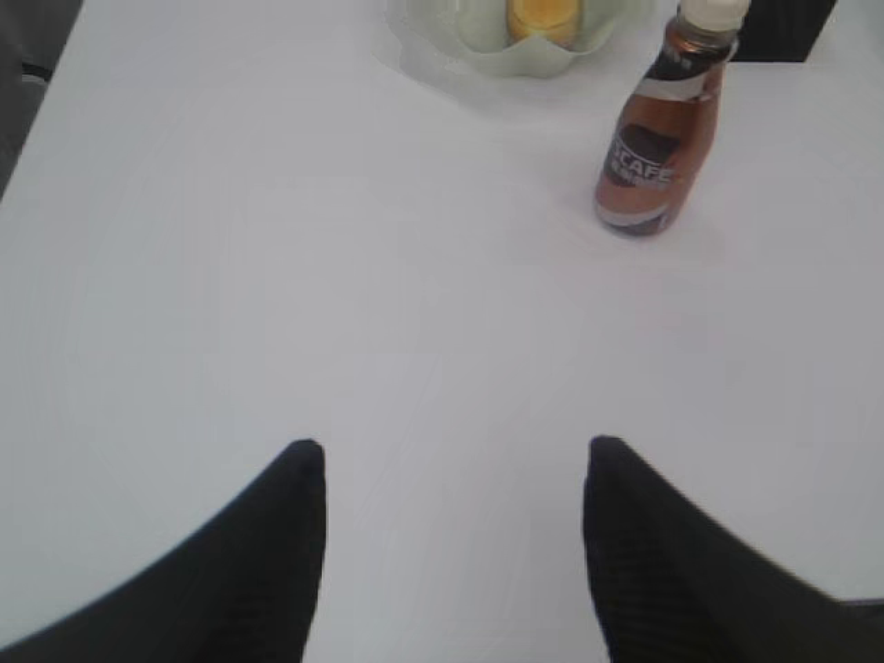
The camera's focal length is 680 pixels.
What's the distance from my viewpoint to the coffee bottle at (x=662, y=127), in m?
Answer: I'd estimate 0.375 m.
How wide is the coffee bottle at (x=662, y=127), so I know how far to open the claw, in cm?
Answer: I'd estimate 5.3 cm.
